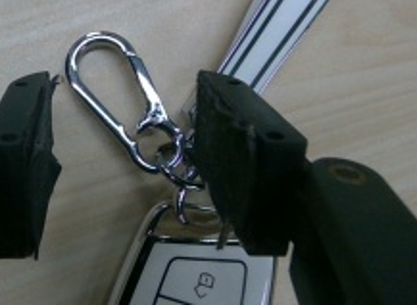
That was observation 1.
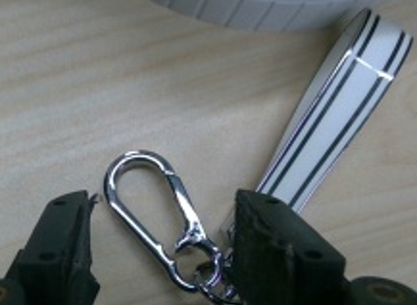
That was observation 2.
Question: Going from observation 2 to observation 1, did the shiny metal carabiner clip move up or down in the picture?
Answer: up

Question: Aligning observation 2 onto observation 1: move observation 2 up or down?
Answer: up

